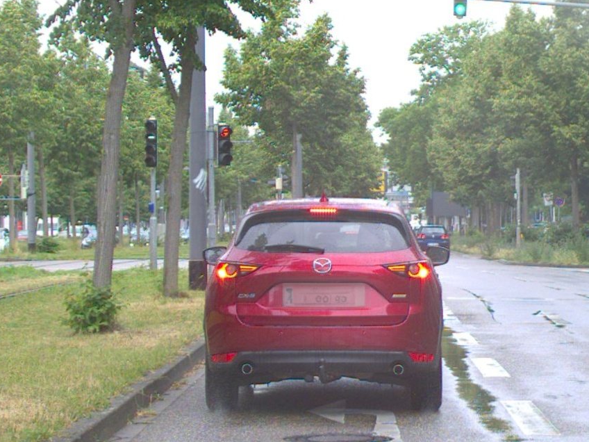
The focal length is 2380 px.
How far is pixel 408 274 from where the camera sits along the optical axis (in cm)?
1742

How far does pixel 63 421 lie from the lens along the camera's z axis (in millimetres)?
15244

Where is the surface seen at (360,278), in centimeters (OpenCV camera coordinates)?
(48, 42, 1738)

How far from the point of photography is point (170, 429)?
55.1 feet

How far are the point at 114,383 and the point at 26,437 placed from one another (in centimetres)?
454

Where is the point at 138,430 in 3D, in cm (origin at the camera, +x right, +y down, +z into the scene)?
(-110, 146, 1675)

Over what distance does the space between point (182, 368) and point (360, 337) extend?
4.26 m

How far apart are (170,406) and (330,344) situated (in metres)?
1.63

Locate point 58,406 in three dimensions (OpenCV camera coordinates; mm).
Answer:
(-1592, 1251, 16179)

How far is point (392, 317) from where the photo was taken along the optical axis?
17353mm

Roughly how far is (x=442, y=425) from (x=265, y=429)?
1442 mm

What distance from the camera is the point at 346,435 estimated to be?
53.9 ft

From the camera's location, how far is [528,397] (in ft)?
64.8

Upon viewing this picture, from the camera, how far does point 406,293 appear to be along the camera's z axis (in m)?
17.4

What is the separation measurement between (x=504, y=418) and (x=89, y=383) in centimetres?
327

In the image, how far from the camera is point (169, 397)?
18.5m

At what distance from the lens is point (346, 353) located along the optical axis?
17.3 m

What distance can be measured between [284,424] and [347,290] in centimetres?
108
